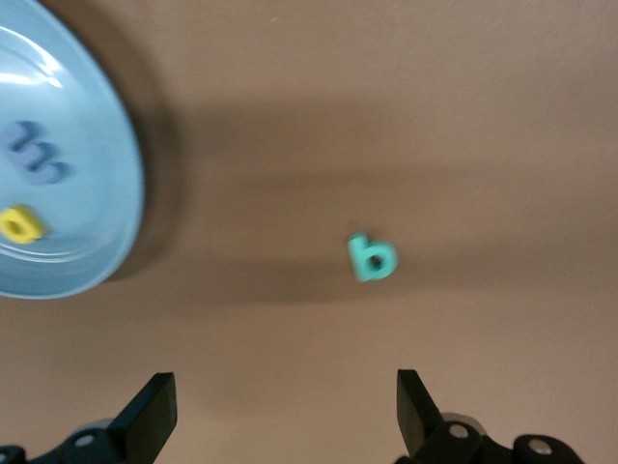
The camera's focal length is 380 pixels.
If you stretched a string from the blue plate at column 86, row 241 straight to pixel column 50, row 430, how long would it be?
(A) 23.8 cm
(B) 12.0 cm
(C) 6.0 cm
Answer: (A)
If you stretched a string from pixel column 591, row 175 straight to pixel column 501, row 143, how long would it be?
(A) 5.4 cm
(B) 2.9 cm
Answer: (A)
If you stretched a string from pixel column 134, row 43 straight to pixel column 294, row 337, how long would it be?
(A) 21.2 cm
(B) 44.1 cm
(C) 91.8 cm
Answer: (A)
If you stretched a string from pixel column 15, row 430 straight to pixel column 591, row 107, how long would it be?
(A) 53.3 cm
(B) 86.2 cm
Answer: (A)
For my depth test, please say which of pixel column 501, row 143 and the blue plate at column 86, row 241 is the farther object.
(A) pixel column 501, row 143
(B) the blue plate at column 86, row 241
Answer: (B)
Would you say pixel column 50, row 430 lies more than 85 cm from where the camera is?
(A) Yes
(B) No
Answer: (B)
